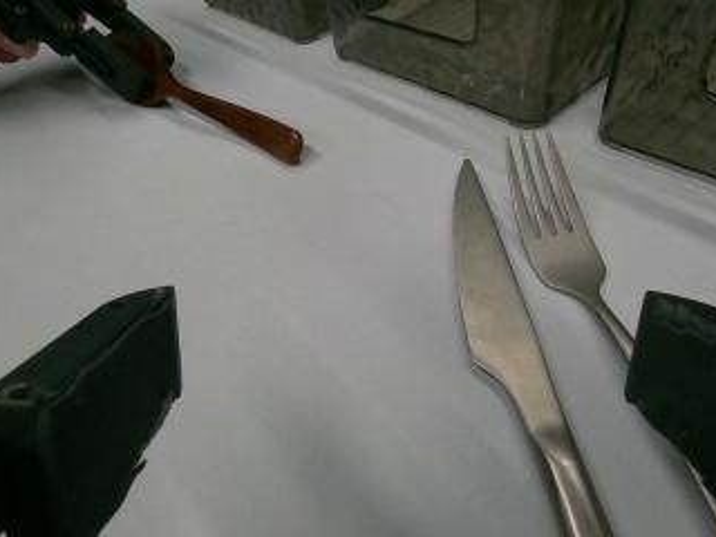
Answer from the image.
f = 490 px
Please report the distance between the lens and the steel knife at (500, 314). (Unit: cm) about 16.0 cm
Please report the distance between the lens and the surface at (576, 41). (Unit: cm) about 21.6 cm
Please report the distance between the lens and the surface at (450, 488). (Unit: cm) about 12.7 cm
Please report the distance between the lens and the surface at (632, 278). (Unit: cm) about 17.0 cm
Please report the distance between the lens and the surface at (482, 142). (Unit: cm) about 22.5 cm
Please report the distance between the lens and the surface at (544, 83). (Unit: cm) about 21.8 cm
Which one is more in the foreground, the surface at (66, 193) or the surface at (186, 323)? the surface at (186, 323)
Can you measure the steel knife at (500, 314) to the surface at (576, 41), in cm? about 13.9 cm
